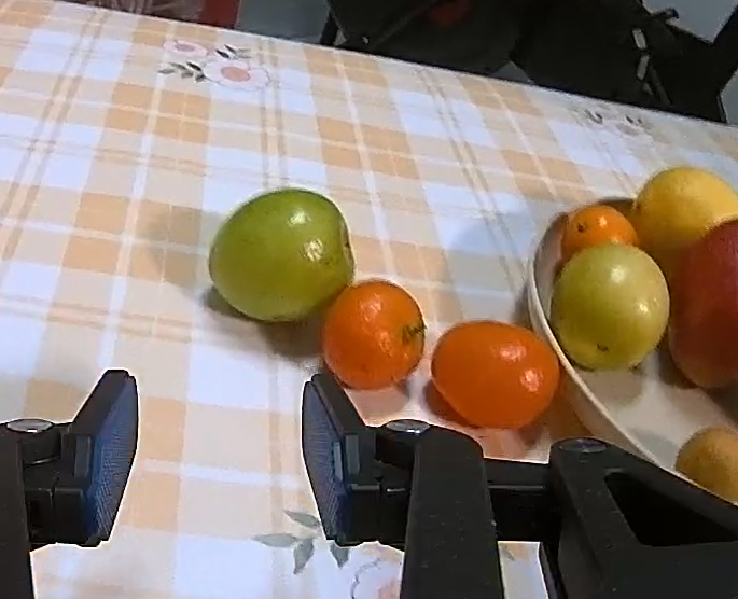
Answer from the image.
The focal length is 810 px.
[request] Distance of the spot at (401, 344) from the lens, in inches? Roughly is fine. Just the number.
[reply] 10
[request] Does the gap between the lens and the spot at (555, 226) exceed 30 inches?
[reply] Nope
[request] Quick sanity check: the spot at (362, 60) more than 44 inches out from the camera?
[reply] Nope
[request] Tell me: the spot at (216, 125) or the spot at (340, 232), which is nearer the camera?
[reply] spot at (340, 232)
[request] More than 4 inches between the camera and the spot at (464, 567)?
[reply] Nope
[request] what is distance of the spot at (217, 40) to the camera
Answer in inches. Roughly is fine. Just the number.
[reply] 18
